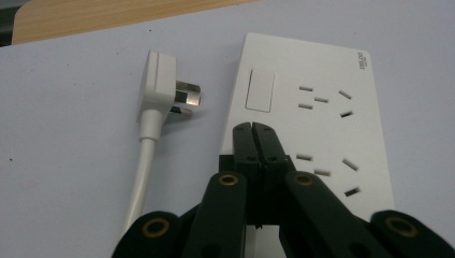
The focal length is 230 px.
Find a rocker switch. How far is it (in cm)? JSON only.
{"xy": [260, 90], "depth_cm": 13.5}
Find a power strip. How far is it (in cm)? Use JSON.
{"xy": [322, 124], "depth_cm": 12.6}
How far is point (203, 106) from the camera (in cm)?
15.9
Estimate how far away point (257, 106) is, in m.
0.130
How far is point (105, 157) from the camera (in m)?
0.139
